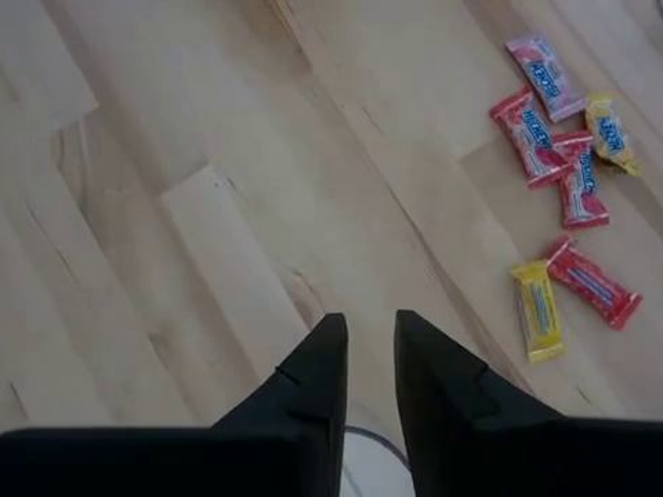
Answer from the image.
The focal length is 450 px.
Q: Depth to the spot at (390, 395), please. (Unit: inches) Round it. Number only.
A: 11
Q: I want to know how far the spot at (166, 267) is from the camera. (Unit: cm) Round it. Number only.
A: 29
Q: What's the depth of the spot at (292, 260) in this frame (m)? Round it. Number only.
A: 0.29
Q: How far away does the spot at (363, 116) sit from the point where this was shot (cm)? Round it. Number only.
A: 30
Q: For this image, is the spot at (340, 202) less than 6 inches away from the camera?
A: no
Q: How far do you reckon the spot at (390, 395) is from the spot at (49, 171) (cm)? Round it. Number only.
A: 27
